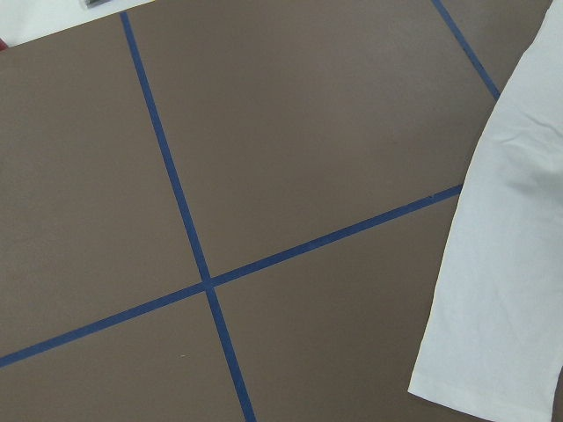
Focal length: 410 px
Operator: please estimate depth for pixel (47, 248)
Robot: Around 45.5 centimetres.
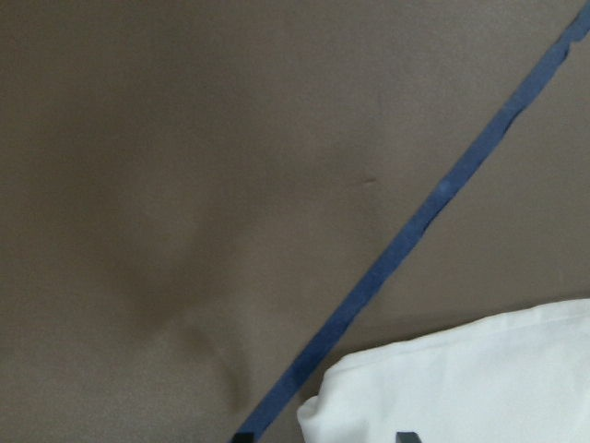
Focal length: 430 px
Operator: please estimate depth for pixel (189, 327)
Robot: Around 15.5 centimetres.
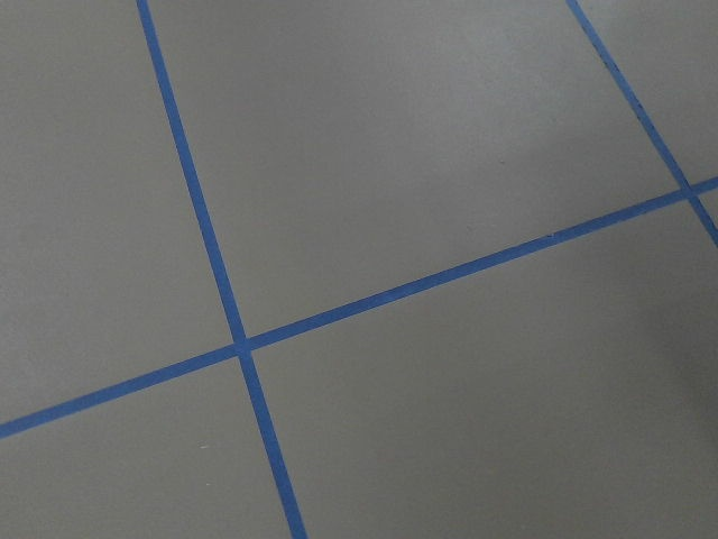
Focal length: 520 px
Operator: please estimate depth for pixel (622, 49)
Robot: Around 50.2 centimetres.
